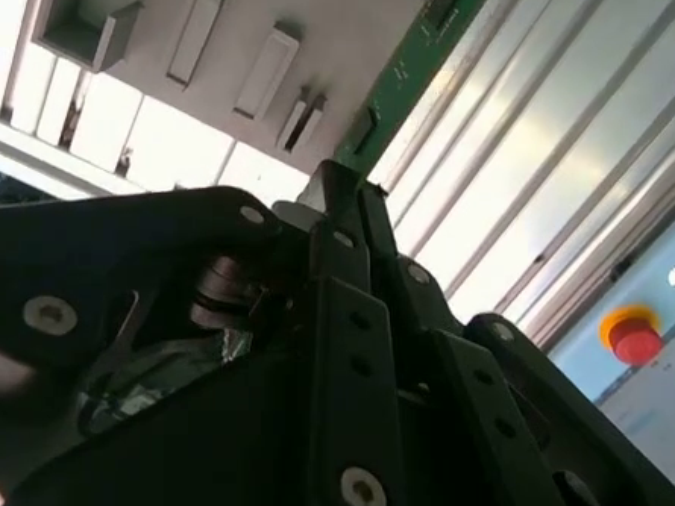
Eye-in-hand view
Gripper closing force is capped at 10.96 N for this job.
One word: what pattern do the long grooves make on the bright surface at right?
Stripes

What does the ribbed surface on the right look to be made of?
It looks like metal, probably aluminium.

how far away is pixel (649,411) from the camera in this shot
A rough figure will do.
About 446 millimetres.

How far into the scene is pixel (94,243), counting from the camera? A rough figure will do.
About 88 millimetres.

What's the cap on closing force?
10.96 N

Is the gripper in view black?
Yes, the gripper's body and fingers are black.

